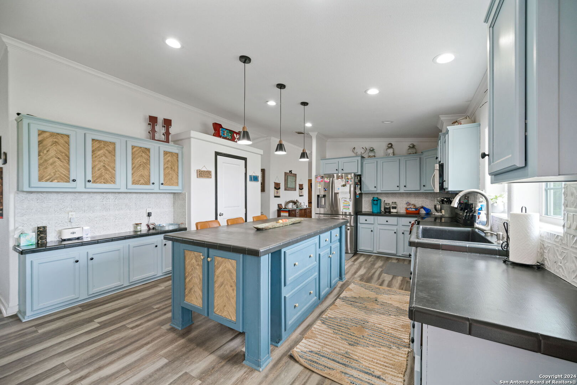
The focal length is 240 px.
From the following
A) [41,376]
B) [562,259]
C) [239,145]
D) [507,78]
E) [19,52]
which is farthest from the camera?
[239,145]

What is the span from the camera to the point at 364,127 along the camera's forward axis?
4906mm

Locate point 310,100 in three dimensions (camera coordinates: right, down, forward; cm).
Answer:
(33, -136, 359)

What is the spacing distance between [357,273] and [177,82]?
3.81 metres

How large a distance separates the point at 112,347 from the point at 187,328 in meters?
0.58

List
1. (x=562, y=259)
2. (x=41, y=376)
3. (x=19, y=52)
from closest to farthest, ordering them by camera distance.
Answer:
(x=562, y=259), (x=41, y=376), (x=19, y=52)

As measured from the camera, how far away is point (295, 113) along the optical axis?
4242 mm

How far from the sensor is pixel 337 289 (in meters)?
3.22

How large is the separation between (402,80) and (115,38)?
10.00 feet

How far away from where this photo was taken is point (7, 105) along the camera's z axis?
2.46 m

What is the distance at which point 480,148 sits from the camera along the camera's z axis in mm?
3006

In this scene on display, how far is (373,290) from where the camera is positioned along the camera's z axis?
10.5 ft

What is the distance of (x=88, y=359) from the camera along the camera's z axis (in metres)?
1.85

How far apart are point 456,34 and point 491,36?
1.32 m

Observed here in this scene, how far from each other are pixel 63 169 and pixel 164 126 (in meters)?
1.45

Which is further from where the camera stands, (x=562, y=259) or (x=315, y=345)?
(x=315, y=345)

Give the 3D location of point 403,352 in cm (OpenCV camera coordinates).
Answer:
(93, 129, 196)

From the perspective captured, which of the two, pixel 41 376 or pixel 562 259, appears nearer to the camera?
pixel 562 259

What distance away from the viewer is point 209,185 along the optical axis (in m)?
4.09

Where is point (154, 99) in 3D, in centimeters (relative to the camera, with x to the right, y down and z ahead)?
(-203, -141, 367)

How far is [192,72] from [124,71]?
0.86m

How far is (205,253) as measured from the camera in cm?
205
